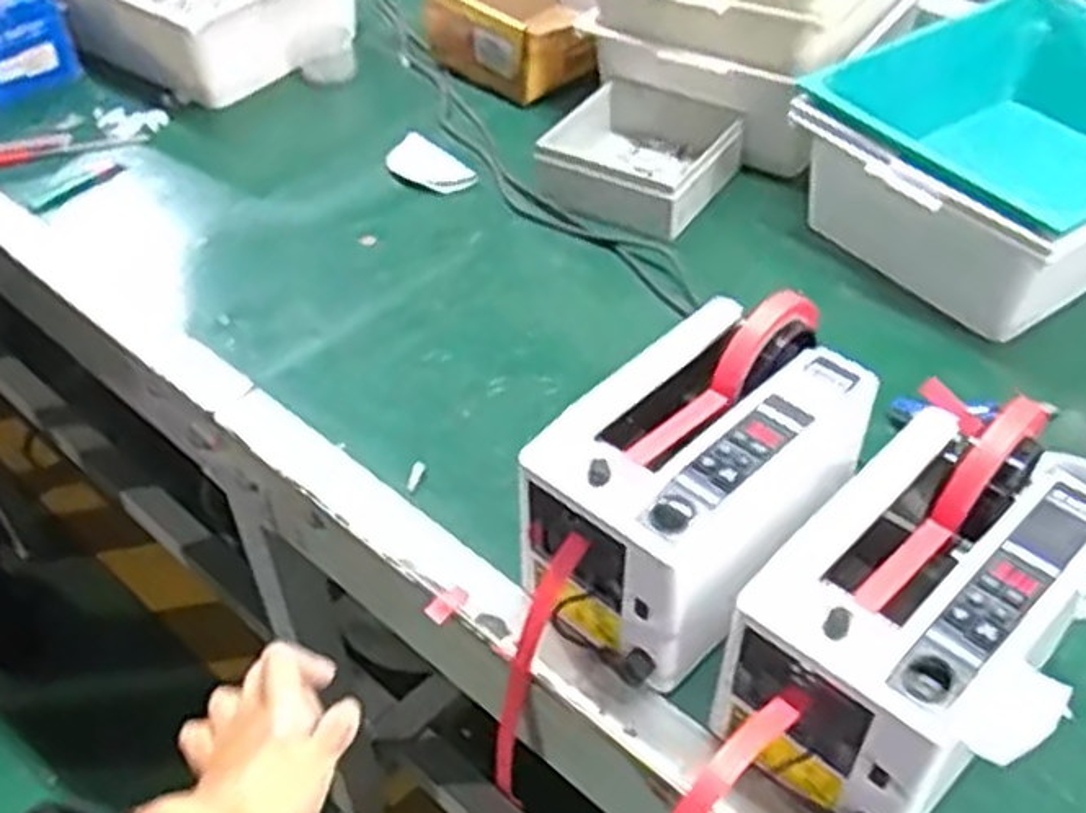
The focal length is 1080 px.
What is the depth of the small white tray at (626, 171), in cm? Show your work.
Opposite edges: (544, 133), (724, 188)
Real size ≈ 19.1 cm
Size in pixels = √((724 − 544)² + (188 − 133)²) = 188 px
Distance from the camera = focal length × real size ÷ size in pixels = 1080 × 19.1 ÷ 188 = 109.7 cm
